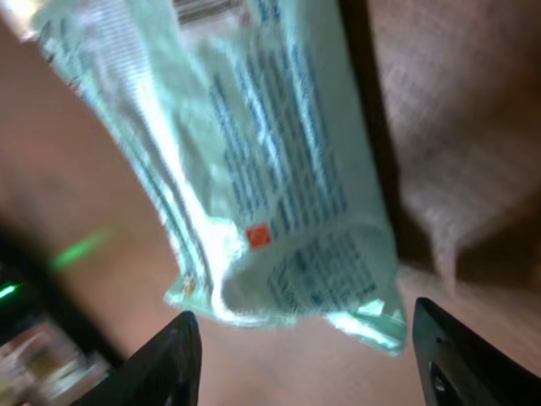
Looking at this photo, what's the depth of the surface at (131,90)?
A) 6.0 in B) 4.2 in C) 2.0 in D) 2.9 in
D
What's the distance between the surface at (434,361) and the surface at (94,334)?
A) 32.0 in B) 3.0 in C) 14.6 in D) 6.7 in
C
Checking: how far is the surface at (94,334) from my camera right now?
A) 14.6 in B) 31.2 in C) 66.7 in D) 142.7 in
A
